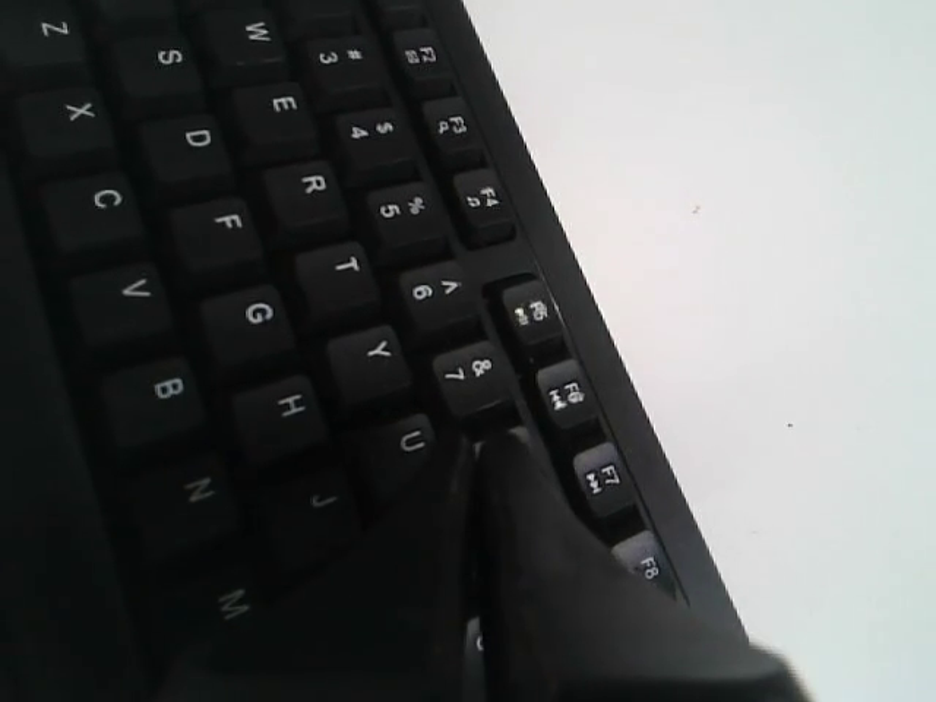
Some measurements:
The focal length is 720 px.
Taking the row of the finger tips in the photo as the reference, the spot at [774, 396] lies above it.
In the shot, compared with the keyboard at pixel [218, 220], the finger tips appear lower.
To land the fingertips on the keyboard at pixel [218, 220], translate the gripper 4.9 cm to the left, 4.3 cm up and 3.8 cm forward.
